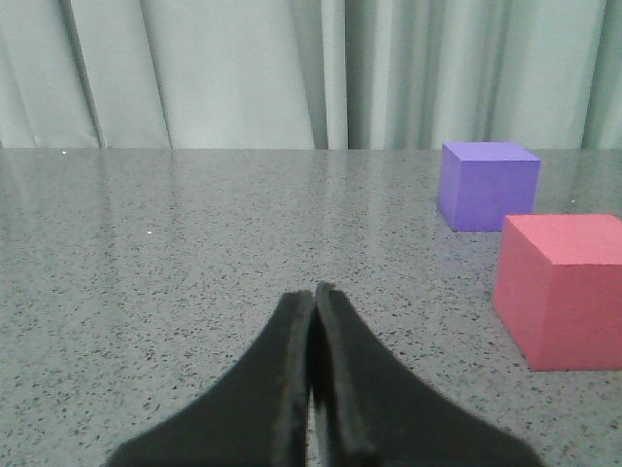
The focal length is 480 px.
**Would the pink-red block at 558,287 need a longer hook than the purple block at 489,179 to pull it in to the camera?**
no

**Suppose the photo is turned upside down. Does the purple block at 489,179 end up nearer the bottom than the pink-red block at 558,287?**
yes

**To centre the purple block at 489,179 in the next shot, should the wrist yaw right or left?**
right

